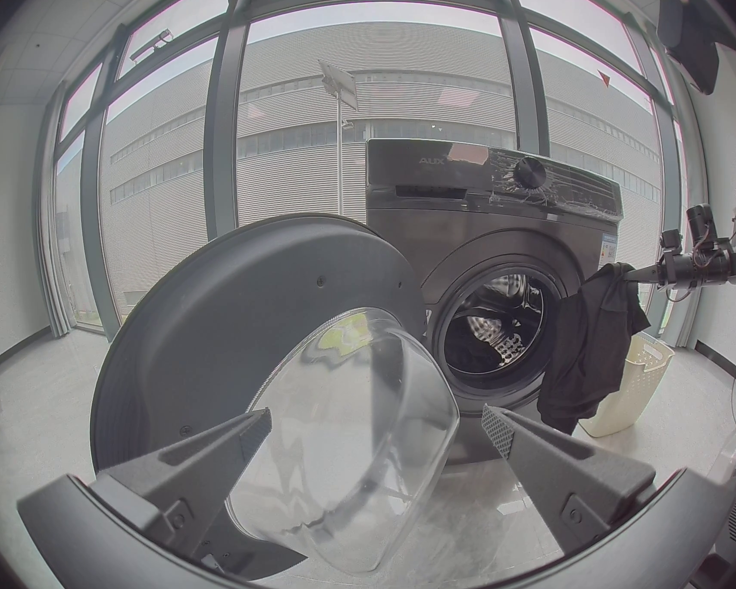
Determine the distance from the point at (x=467, y=202) to the point at (x=282, y=308). Answer in centimetres. Roughly is fine.
=> 35 centimetres
What depth does the camera see the point at (x=493, y=235) at (centimetres)? Roughly is fine.
=> 37 centimetres
Please tell me whether the point at (x=371, y=161) or the point at (x=424, y=269) is farther from the camera.
=> The point at (x=424, y=269)
Would you say the point at (x=282, y=308) is behind the point at (x=467, y=202), depth-wise, from the camera's view? (yes/no)
=> No
Tell me how much more distant the point at (x=530, y=386) is than the point at (x=488, y=173). Answer in centimetres. Roughly is fine.
=> 14 centimetres
